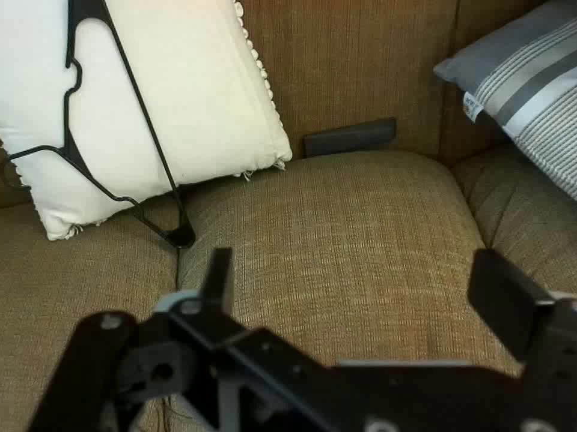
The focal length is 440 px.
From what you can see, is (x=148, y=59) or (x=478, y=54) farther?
(x=478, y=54)

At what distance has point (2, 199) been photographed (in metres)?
0.815

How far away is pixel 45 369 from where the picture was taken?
1.856ft

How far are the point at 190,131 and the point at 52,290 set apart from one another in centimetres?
32.1

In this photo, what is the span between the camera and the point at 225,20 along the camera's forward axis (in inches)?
24.19

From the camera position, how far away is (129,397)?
10.9 cm

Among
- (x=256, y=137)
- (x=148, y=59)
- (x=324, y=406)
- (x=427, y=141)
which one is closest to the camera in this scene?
(x=324, y=406)

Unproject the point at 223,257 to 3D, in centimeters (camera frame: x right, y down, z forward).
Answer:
(-2.2, 1.4, 14.7)

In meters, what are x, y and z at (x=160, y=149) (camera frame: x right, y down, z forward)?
(-0.192, -0.101, 0.653)

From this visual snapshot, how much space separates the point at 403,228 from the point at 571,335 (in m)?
0.618

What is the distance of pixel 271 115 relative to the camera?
2.441ft

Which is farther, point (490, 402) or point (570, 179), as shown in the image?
point (570, 179)

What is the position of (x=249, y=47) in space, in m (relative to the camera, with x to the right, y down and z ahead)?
(-0.060, -0.258, 0.670)

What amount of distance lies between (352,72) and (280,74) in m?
0.129

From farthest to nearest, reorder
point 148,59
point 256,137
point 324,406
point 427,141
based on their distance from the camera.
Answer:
1. point 427,141
2. point 256,137
3. point 148,59
4. point 324,406

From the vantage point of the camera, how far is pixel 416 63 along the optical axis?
0.806 meters

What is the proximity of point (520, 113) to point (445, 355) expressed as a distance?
1.261 ft

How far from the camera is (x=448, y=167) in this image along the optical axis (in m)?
0.909

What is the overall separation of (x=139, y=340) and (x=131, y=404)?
0.017m

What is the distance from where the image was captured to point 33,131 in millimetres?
620

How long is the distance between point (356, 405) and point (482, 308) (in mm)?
99

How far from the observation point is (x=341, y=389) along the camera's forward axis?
0.078 metres
